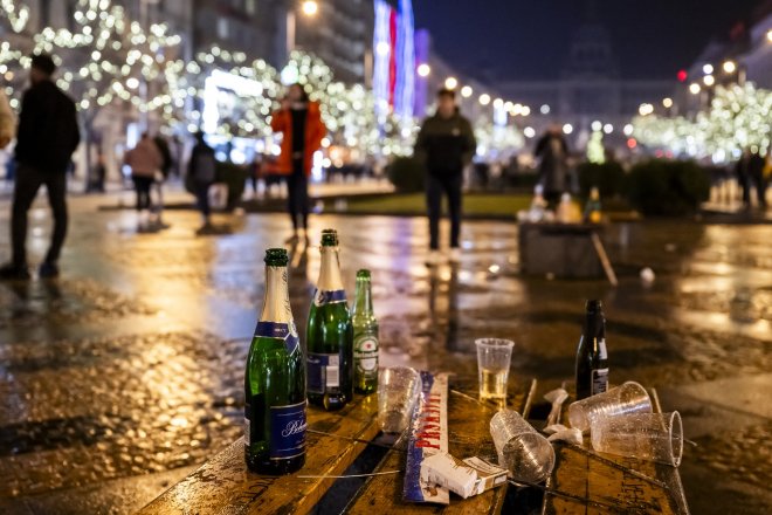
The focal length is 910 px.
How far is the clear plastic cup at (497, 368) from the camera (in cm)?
285.5
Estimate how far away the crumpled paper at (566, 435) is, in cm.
236.3
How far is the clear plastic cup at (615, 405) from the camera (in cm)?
248.0
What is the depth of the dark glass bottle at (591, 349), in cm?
290.0
